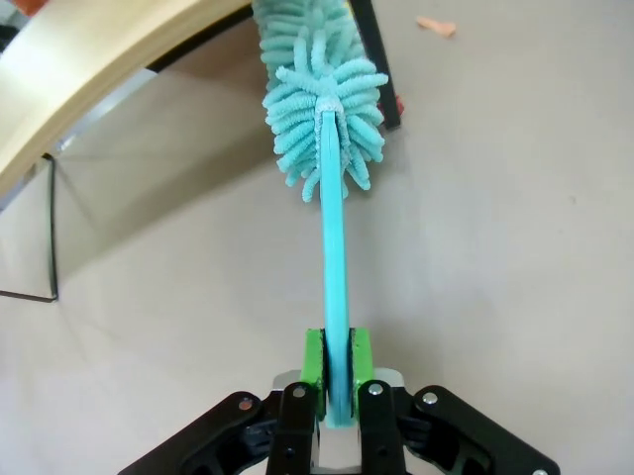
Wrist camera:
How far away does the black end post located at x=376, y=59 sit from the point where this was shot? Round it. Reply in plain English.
Close to 0.16 meters.

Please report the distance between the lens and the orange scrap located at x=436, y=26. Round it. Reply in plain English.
Depth: 0.26 meters.

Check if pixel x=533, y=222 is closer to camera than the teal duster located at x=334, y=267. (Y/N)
N

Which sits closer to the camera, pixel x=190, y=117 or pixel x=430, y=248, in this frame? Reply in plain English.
Closer: pixel x=430, y=248

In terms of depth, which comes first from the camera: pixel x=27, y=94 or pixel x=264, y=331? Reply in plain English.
Pixel x=27, y=94 sits closer.

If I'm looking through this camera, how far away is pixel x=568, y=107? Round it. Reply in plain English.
Depth: 0.21 meters.

